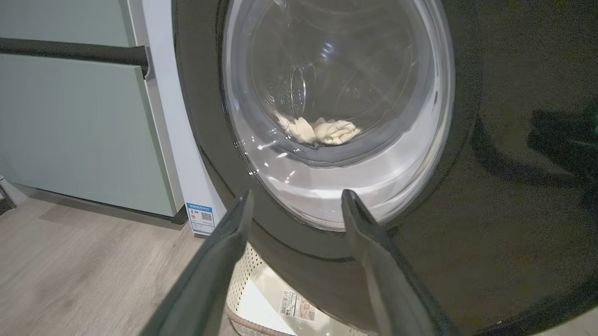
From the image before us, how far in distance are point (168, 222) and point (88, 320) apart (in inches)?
11.36

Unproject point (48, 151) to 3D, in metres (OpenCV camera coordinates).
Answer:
(-0.615, -0.030, 0.530)

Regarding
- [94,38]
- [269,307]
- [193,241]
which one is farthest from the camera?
[193,241]

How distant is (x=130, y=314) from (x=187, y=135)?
1.406 feet

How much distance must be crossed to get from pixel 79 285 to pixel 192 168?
0.420 m

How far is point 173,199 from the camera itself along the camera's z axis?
57.7cm

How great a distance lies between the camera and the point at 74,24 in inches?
13.80

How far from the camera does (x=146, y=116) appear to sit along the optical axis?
1.432 ft

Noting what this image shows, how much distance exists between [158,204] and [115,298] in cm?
23.3

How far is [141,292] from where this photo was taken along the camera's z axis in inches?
21.00

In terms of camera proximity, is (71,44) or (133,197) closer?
(71,44)

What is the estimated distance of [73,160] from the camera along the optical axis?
535mm

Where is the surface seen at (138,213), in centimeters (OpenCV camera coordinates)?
(-51.0, 15.9, 71.9)

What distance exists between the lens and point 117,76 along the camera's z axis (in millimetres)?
394

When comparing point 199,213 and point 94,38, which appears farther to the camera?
point 199,213

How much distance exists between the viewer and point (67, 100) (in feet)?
1.427

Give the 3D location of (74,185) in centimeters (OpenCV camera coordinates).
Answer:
(-60.7, 5.8, 59.3)

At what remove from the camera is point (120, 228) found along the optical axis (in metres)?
0.673

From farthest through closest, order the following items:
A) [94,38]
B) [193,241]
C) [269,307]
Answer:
[193,241] > [269,307] > [94,38]

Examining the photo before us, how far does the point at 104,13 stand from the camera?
334 mm

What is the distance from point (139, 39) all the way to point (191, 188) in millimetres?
310

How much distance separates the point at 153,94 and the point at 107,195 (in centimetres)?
36.5

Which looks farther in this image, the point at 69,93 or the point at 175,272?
the point at 175,272
